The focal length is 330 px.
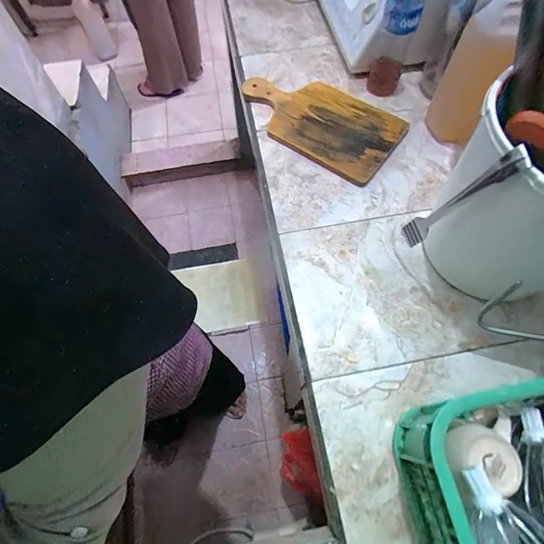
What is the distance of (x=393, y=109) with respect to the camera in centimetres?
71.3

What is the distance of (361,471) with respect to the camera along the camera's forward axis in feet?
1.387

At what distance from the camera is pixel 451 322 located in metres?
0.506

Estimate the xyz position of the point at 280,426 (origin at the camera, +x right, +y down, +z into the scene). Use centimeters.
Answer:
(2.9, 54.7, 117.6)

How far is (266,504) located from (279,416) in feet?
0.882

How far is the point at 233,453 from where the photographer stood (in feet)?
3.724

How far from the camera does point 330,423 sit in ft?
1.467

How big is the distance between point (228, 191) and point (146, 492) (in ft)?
4.105

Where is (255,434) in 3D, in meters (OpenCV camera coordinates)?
(-0.057, 0.572, 1.170)

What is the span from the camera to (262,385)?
1254mm

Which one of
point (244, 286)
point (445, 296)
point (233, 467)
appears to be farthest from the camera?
point (244, 286)

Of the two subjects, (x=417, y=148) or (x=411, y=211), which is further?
(x=417, y=148)

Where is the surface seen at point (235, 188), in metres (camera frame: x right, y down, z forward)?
(-0.178, -0.408, 1.623)

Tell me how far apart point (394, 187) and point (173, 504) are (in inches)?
45.21

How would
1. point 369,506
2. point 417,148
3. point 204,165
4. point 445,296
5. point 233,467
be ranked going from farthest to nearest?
1. point 204,165
2. point 233,467
3. point 417,148
4. point 445,296
5. point 369,506

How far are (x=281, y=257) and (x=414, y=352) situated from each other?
25.1cm

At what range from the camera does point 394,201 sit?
0.609 meters

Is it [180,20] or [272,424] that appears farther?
[180,20]

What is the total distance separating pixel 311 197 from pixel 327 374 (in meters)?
0.318

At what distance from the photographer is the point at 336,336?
50.0 centimetres

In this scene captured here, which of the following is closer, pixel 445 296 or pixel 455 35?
pixel 445 296

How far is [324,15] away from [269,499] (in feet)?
4.843

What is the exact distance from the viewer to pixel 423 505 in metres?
0.391
